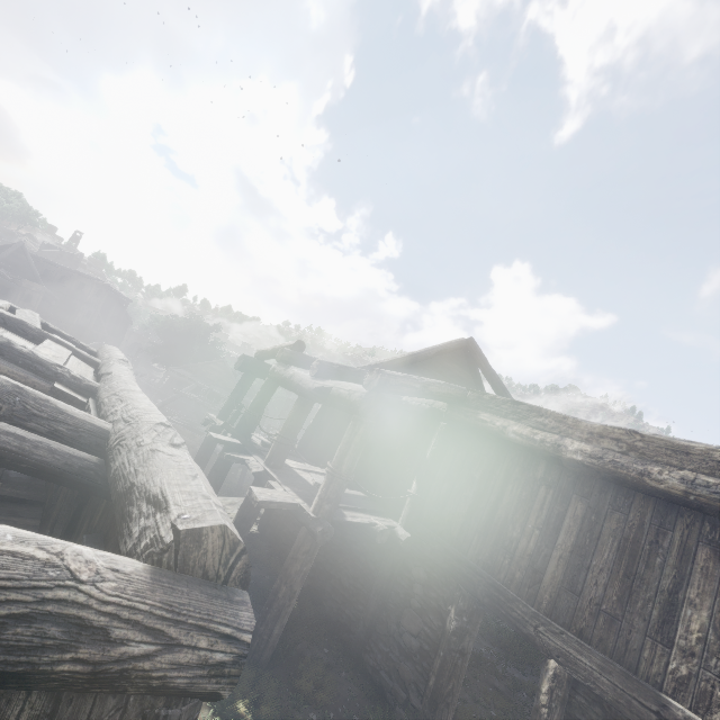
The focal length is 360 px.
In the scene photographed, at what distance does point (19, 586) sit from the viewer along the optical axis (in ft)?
3.84

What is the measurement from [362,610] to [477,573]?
108 inches

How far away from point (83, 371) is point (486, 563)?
7.23m

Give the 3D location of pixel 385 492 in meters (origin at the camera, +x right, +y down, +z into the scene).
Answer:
(0.56, 2.95, 8.02)

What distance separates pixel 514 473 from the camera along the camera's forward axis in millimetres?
6172

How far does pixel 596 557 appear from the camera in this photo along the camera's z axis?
193 inches

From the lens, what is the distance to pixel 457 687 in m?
5.52

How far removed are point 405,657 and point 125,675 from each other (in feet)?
21.0

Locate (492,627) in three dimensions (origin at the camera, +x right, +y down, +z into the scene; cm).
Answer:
(376, 761, 1025)

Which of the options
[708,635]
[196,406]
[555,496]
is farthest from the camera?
[196,406]

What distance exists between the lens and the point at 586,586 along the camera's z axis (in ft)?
15.9

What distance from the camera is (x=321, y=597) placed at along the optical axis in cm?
802

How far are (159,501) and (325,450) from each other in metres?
8.68

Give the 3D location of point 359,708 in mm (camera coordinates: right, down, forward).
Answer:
(-9, 5524, 5711)

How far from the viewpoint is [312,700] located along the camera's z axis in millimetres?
5484

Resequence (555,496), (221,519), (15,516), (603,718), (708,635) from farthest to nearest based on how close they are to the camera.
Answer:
(15,516)
(555,496)
(603,718)
(708,635)
(221,519)

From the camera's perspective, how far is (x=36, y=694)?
1.23 meters

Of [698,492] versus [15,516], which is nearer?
[698,492]

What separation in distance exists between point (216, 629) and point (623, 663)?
17.1ft

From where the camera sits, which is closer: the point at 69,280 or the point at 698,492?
the point at 698,492

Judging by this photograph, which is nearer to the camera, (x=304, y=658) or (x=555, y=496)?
(x=555, y=496)

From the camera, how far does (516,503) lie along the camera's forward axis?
594 centimetres

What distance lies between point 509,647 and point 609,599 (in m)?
6.82
